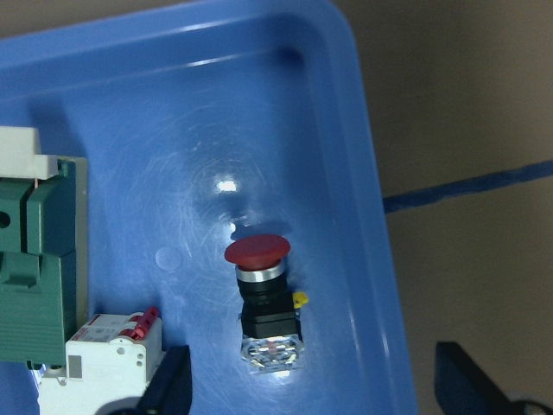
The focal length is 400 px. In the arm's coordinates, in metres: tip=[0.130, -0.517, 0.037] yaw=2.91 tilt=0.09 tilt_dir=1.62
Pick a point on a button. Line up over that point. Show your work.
Button: at (263, 298)
Where the gripper would land: (300, 299)
Gap right in the picture ≈ -0.019 m
Gap up in the picture ≈ 0.006 m
Picture right, in the arm's axes = (cos(yaw), sin(yaw)) = (cos(2.91), sin(2.91)) = (-0.973, 0.230)
Picture up, in the arm's axes = (-sin(yaw), cos(yaw)) = (-0.230, -0.973)
Move = gap right * picture right + gap up * picture up = -0.019 * (-0.973, 0.230) + 0.006 * (-0.230, -0.973) = (0.017, -0.010) m
New position = tip + move = (0.130, -0.517) + (0.017, -0.010) = (0.147, -0.527) m
Distance to move = sqrt(0.017^2 + (-0.010)^2) = 0.01972 m
Lined up already (within 0.02 m)? 0.01972 < 0.02, so yes
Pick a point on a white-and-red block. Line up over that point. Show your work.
White-and-red block: at (104, 357)
Where the gripper would land: (300, 299)
Gap right in the picture ≈ -0.096 m
Gap up in the picture ≈ -0.021 m
Picture right, in the arm's axes = (cos(yaw), sin(yaw)) = (cos(2.91), sin(2.91)) = (-0.973, 0.230)
Picture up, in the arm's axes = (-sin(yaw), cos(yaw)) = (-0.230, -0.973)
Move = gap right * picture right + gap up * picture up = -0.096 * (-0.973, 0.230) + (-0.021) * (-0.230, -0.973) = (0.098, -0.002) m
New position = tip + move = (0.130, -0.517) + (0.098, -0.002) = (0.228, -0.519) m
Distance to move = sqrt(0.098^2 + (-0.002)^2) = 0.098 m
Lined up already (within 0.02 m)? 0.098 >= 0.02, so no
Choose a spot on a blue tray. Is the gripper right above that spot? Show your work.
Blue tray: at (215, 129)
Where the gripper would land: (300, 299)
Gap right in the picture ≈ -0.042 m
Gap up in the picture ≈ 0.089 m
Picture right, in the arm's axes = (cos(yaw), sin(yaw)) = (cos(2.91), sin(2.91)) = (-0.973, 0.230)
Picture up, in the arm's axes = (-sin(yaw), cos(yaw)) = (-0.230, -0.973)
Move = gap right * picture right + gap up * picture up = -0.042 * (-0.973, 0.230) + 0.089 * (-0.230, -0.973) = (0.020, -0.096) m
New position = tip + move = (0.130, -0.517) + (0.020, -0.096) = (0.150, -0.613) m
Distance to move = sqrt(0.020^2 + (-0.096)^2) = 0.098 m
Lined up (within 0.02 m)? 0.098 >= 0.02, so no
